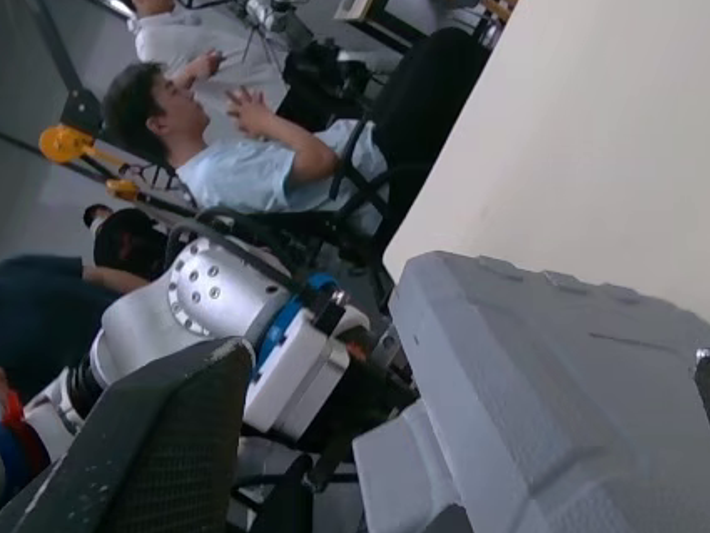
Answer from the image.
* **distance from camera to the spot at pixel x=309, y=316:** 0.283 meters
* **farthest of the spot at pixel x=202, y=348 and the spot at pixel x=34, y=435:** The spot at pixel x=34, y=435
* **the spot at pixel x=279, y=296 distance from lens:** 0.332 meters
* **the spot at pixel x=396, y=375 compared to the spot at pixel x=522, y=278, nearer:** The spot at pixel x=522, y=278
